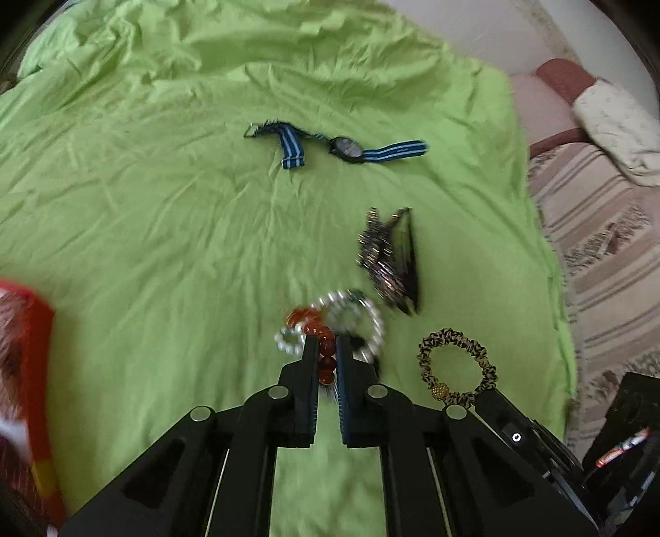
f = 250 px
Which one is less deep in the scene, the spot at (227,155) or the spot at (487,124)?
the spot at (227,155)

How far is the spot at (331,248) from where the picture was taken? Round it.
approximately 0.21 m

Which one is less deep in the scene, the spot at (479,89) or the spot at (476,327)?
the spot at (476,327)

Do you think the spot at (166,198) or the spot at (286,96) is closer to the camera?
the spot at (166,198)

Can you estimate how far the spot at (331,248) is from the spot at (286,96)? Round it.
approximately 0.21 m

Q: distance between the spot at (479,89) and the spot at (487,124)? Round it.
approximately 0.08 m

Distance from the spot at (476,327) to the spot at (227,155)? Round it.
approximately 0.30 m

